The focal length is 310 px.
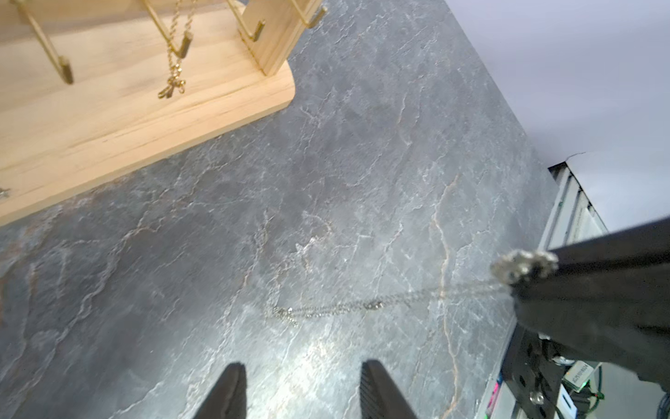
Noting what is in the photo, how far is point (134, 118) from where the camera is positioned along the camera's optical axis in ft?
0.556

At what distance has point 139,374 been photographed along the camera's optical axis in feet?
0.486

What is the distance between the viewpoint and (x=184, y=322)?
0.167m

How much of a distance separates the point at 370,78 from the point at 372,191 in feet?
0.404

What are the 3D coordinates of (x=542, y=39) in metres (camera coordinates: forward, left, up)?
(0.508, -0.310, 0.242)

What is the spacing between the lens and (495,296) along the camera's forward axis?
0.347 m

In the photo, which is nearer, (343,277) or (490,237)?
(343,277)

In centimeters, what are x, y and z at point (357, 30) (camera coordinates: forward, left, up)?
(34.4, -2.3, 18.5)

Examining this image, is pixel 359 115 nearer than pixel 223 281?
No

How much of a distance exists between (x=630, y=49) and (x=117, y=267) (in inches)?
25.51

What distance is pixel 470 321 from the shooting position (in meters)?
0.314

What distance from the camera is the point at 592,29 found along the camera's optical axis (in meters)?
0.478

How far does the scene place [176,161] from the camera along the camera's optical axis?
0.188 meters

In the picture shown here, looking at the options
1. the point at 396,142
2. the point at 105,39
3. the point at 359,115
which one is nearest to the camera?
the point at 105,39

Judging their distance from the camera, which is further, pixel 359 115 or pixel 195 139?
pixel 359 115

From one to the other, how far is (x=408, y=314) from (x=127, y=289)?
20.9cm

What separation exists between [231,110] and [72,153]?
9.7 centimetres

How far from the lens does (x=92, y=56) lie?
0.165 m

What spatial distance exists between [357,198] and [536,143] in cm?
46.9

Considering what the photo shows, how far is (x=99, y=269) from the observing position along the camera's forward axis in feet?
0.489

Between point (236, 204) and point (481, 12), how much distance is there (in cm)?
52.3

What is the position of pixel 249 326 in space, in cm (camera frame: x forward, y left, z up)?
(18.8, 5.3, -6.7)

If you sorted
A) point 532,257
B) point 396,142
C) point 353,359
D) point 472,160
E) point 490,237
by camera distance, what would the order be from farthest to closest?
1. point 472,160
2. point 490,237
3. point 396,142
4. point 353,359
5. point 532,257
